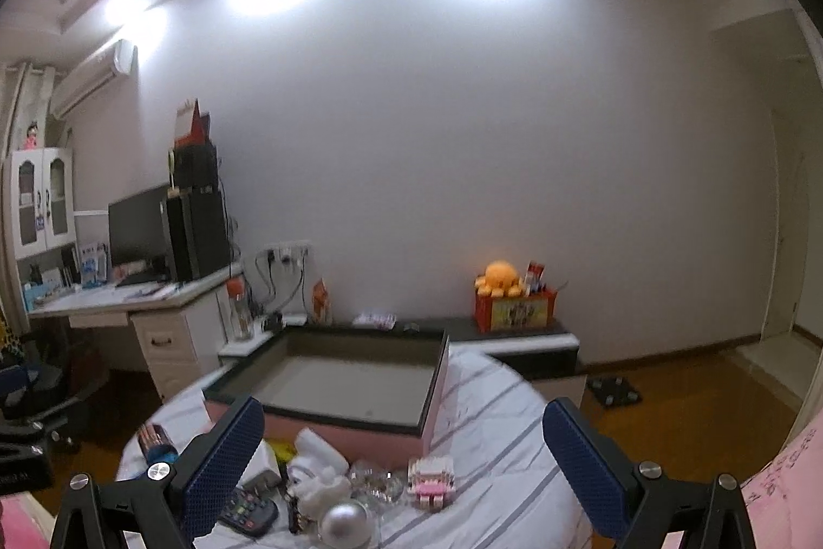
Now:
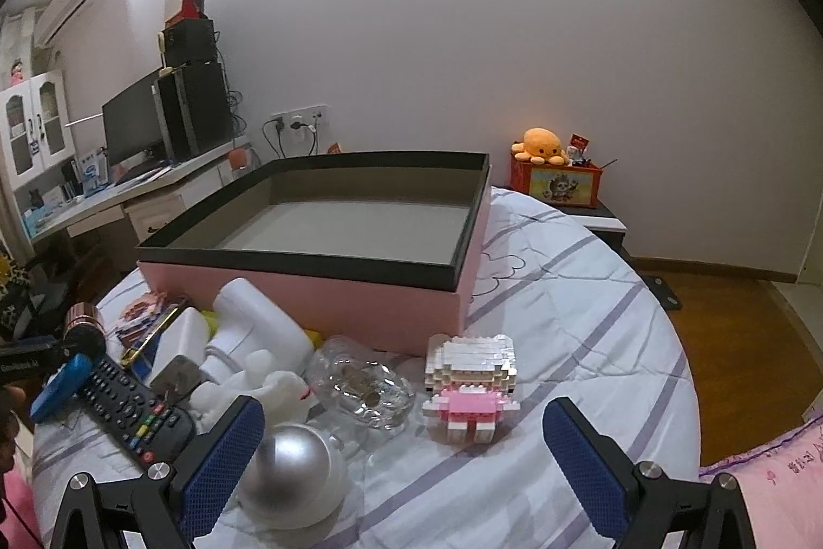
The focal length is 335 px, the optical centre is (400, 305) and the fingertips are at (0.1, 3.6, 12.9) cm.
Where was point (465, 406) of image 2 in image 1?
[428, 490]
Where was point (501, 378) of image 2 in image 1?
[446, 477]
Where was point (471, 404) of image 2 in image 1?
[431, 489]
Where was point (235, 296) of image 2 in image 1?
[306, 439]
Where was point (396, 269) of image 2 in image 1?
[391, 427]
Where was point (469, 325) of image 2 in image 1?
[430, 451]
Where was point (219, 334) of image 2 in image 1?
[298, 458]
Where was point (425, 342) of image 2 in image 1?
[407, 461]
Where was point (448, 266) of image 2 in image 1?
[416, 426]
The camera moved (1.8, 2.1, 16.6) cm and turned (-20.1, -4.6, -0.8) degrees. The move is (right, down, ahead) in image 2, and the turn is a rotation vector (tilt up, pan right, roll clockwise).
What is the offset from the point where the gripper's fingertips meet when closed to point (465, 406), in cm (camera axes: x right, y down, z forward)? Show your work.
Same point in image 1: (428, 490)
Lens distortion: too large to triangulate
Depth by eye ≈ 13.6 cm
Right of the camera ≈ 2.7 cm
Down from the camera ≈ 4.3 cm
From the fingertips = (right, down, depth) - fingertips = (2.7, 4.3, 13.6) - (0.1, 3.6, 12.9) = (2.6, 0.7, 0.7) cm
If I closed now, would that point be between the fingertips? maybe
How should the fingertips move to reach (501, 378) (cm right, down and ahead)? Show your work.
Same point in image 1: (446, 477)
Lens distortion: too large to triangulate
Depth by eye ≈ 14.6 cm
Right of the camera ≈ 4.6 cm
Down from the camera ≈ 3.4 cm
From the fingertips = (right, down, depth) - fingertips = (4.6, 3.4, 14.6) - (0.1, 3.6, 12.9) = (4.5, -0.2, 1.7) cm
If I closed now, would that point be between the fingertips? no
